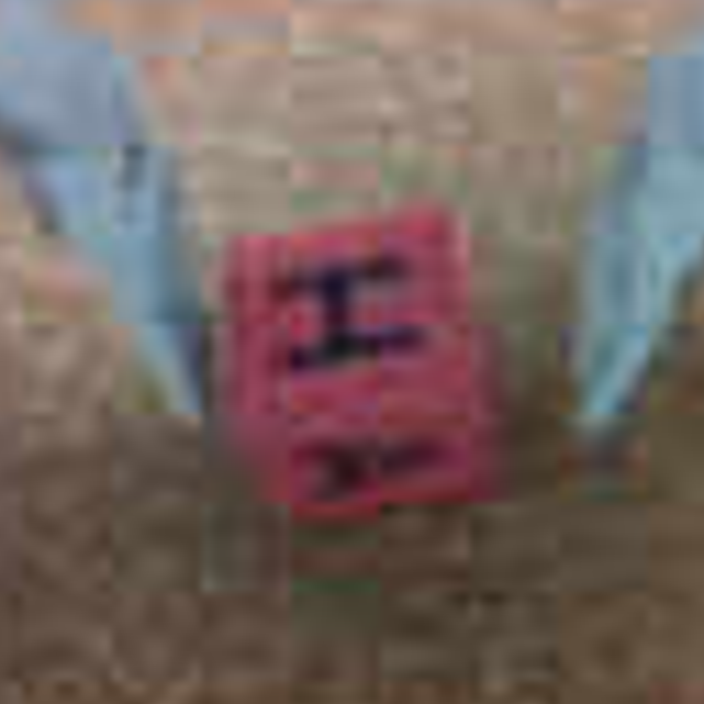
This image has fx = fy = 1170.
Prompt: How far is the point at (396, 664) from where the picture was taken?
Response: About 17.0 cm.

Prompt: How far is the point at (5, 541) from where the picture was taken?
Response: About 19.0 cm.

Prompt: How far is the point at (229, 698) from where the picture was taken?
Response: About 17.2 cm.

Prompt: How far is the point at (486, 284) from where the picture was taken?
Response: About 19.9 cm.

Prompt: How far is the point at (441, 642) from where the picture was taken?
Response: About 17.1 cm.

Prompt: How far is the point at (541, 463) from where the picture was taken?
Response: About 18.2 cm.

